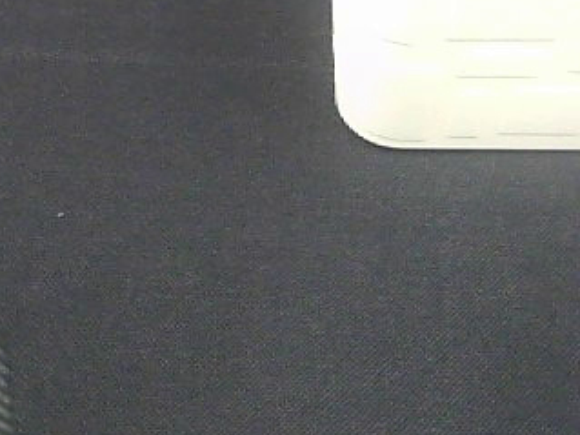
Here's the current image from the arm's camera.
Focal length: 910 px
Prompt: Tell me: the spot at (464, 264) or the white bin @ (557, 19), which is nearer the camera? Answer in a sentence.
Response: Looking at the spot at (464, 264) and the white bin @ (557, 19), the camera sits closer to the white bin @ (557, 19).

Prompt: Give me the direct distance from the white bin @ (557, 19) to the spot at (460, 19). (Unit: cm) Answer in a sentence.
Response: The distance of the white bin @ (557, 19) from the spot at (460, 19) is about 3.8 cm.

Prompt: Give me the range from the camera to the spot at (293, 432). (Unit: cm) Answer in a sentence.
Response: The spot at (293, 432) has a depth from the camera of 36.6 cm.

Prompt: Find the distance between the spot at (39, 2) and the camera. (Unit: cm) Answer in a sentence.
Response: In camera coordinates, the spot at (39, 2) has a depth of 50.2 cm.

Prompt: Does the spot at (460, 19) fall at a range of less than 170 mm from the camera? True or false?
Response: false

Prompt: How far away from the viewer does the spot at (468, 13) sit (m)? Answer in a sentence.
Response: Measured from the camera, the spot at (468, 13) is 0.352 m away.

